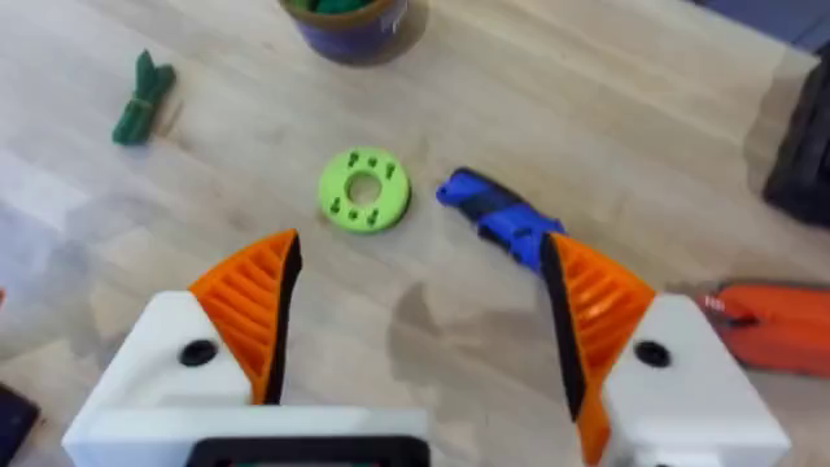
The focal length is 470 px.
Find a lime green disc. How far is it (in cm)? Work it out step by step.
Pixel: (367, 218)
Edge pixels: (319, 190), (409, 190)
Span in pixels = 409 - 319 = 90 px
True span ≈ 8.9 cm
Depth = focal length · true span / span in pixels = 470 · 8.9 / 90 = 46.5 cm
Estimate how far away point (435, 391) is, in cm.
44.9
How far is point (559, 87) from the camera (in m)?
0.501
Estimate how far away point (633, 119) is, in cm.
49.1
